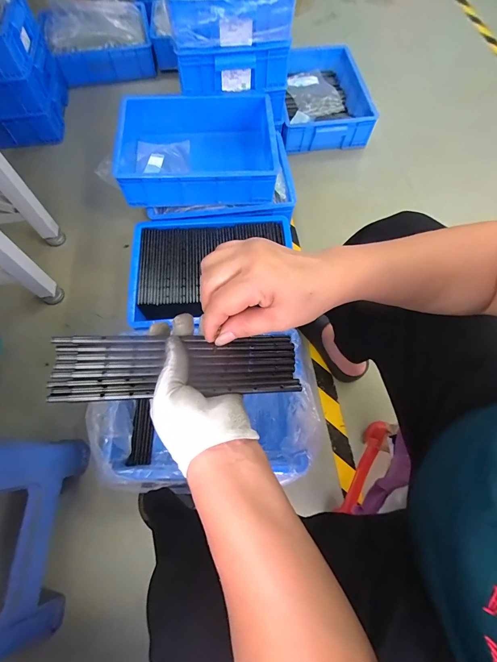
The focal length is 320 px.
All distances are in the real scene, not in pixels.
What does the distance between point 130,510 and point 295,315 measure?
65.8 centimetres

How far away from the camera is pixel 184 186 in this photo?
32.96 inches

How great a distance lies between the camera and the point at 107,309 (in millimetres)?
875

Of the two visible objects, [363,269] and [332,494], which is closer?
[363,269]

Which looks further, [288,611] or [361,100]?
[361,100]

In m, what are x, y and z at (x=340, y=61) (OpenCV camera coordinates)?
(0.353, -1.035, 1.240)

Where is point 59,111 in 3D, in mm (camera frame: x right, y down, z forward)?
(-676, -788, 1157)

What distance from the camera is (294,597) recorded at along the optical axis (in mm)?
212

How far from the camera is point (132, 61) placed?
1.260 metres

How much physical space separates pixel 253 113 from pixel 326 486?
1029mm

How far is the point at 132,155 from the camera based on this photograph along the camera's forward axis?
3.051 feet

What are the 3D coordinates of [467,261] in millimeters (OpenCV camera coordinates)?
(200, -63, 294)

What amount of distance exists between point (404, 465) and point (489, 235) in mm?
367

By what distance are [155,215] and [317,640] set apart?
901 mm

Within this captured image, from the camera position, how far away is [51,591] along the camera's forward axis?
634 mm

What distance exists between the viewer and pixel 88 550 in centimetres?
66.4

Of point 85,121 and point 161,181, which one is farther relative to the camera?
point 85,121

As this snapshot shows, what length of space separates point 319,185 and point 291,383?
0.957 metres

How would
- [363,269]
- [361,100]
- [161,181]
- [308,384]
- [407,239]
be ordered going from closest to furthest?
[363,269] < [407,239] < [308,384] < [161,181] < [361,100]

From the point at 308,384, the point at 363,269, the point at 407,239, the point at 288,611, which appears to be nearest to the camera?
the point at 288,611

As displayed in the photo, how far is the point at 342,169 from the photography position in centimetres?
104.8

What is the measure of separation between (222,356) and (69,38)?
5.192 ft

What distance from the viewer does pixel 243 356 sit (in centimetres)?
32.9
